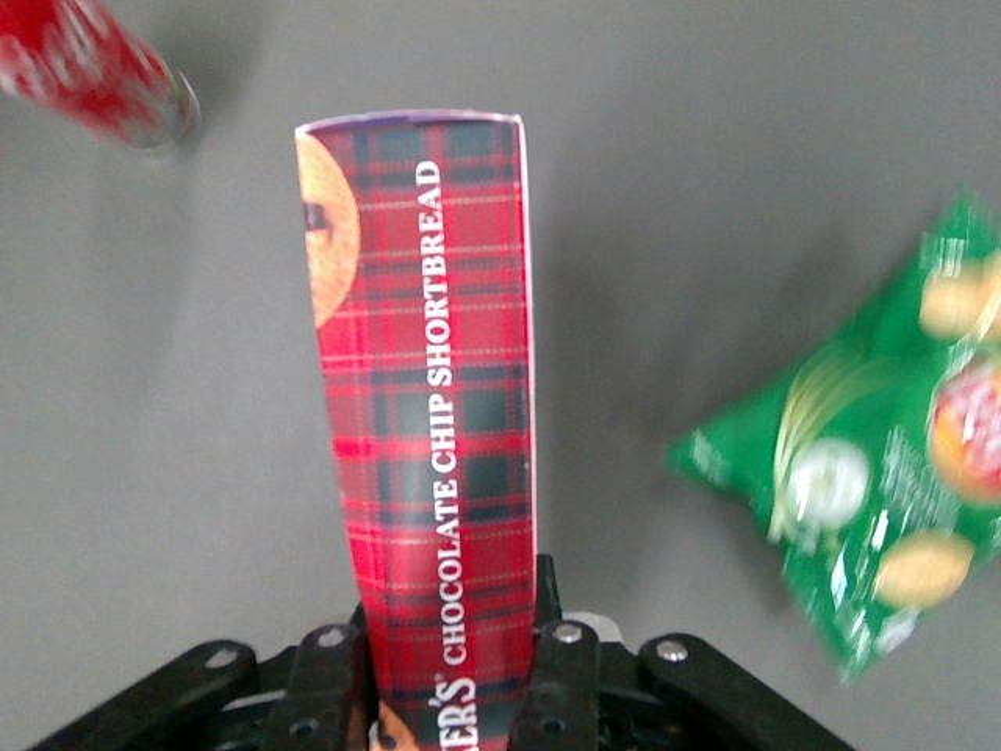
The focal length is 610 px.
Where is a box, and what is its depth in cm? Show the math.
Pixel: (426, 407)
Edges: (331, 441), (534, 423)
Size in the image = √((534 - 331)² + (441 - 423)²) = 204 px
Physical size ≈ 3.9 cm
Distance from the camera = focal length · physical size / size in the image = 610 · 3.9 / 204 = 11.7 cm
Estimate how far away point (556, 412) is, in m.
0.339
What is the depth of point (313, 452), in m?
0.336
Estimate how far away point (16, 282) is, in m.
0.321
